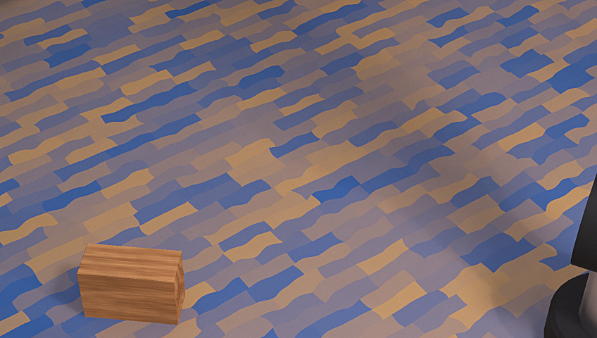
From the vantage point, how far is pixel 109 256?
0.91m

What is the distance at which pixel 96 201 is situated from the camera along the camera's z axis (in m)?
1.04

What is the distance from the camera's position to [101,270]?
898mm

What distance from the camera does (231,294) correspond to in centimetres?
95.2

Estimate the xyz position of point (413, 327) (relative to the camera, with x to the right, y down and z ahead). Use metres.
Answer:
(0.099, 0.136, 0.927)

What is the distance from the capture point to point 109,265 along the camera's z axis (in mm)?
902

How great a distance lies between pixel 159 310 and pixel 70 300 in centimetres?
8.8

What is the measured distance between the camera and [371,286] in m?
0.96

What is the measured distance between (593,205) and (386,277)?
0.23 m

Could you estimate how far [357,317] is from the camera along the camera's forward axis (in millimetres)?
935

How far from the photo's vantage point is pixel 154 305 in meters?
0.91

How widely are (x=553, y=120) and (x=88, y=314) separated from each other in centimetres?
52.7

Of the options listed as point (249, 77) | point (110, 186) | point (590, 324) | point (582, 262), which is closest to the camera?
point (582, 262)

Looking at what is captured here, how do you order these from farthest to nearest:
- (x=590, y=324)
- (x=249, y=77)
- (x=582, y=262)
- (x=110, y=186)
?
(x=249, y=77), (x=110, y=186), (x=590, y=324), (x=582, y=262)

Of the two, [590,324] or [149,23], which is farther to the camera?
[149,23]

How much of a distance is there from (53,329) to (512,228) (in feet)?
1.41

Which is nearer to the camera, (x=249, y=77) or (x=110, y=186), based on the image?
(x=110, y=186)

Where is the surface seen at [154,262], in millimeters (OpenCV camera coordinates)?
(-121, 78, 905)

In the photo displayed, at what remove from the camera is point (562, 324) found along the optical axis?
2.906ft

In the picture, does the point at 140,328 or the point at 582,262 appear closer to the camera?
the point at 582,262

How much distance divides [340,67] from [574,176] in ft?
0.95

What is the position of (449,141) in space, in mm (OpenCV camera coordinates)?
(156, -29, 1111)

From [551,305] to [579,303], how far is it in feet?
0.07
